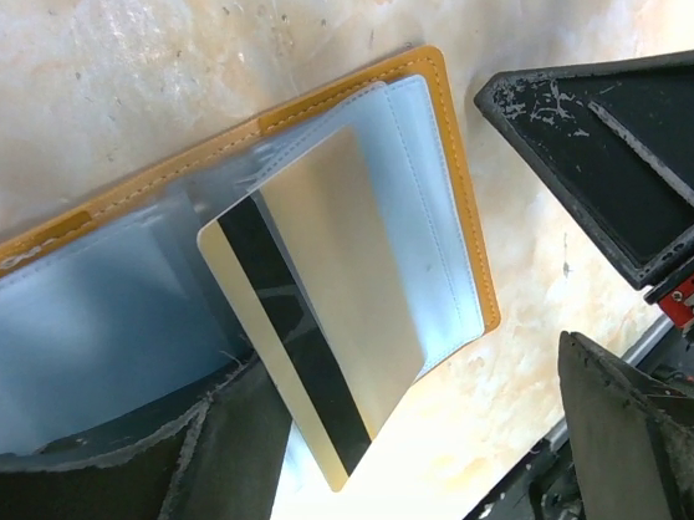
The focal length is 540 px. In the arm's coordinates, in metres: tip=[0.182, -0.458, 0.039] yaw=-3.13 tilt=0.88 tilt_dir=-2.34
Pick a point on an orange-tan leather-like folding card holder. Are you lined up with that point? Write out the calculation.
Orange-tan leather-like folding card holder: at (39, 338)
Going straight down, the gripper lands at: (400, 333)
Offset right in the picture: about -0.085 m
Offset up in the picture: about 0.018 m
Picture right, in the arm's axes = (cos(yaw), sin(yaw)) = (cos(-3.13), sin(-3.13)) = (-1.000, -0.012)
Picture up, in the arm's axes = (-sin(yaw), cos(yaw)) = (0.012, -1.000)
Move = offset right * picture right + offset up * picture up = -0.085 * (-1.000, -0.012) + 0.018 * (0.012, -1.000) = (0.085, -0.017) m
Target = tip + move = (0.182, -0.458) + (0.085, -0.017) = (0.267, -0.475) m
Length of the move = sqrt(0.085^2 + (-0.017)^2) = 0.087 m
Lined up (within 0.02 m)? 0.087 >= 0.02, so no
